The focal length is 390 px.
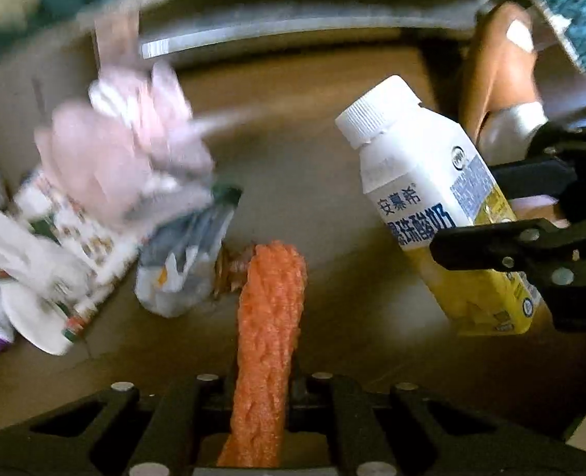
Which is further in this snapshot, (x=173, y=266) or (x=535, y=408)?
(x=535, y=408)

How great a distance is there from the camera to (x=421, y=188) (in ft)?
0.465

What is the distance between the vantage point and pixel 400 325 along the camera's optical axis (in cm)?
40.2

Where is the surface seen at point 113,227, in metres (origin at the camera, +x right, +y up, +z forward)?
(-0.134, 0.009, 0.271)

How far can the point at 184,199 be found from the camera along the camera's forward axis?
28.2 cm

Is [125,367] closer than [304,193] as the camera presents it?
Yes

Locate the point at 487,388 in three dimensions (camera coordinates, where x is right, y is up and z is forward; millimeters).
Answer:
(262, -192, 442)

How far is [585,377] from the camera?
54.4 cm

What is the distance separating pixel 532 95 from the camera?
397 millimetres

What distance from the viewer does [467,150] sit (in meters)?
0.148

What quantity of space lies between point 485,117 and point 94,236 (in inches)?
18.05

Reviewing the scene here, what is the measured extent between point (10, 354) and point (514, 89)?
1.985 feet

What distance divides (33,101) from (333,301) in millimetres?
358

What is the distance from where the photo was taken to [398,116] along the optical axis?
144mm

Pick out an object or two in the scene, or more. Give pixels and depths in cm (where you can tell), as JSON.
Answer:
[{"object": "orange foam net sleeve", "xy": [268, 336]}, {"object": "brown floor", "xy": [320, 190], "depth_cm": 38.8}]

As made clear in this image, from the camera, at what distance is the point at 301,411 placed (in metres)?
0.092

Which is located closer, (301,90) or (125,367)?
(125,367)

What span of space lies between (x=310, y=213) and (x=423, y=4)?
0.839ft
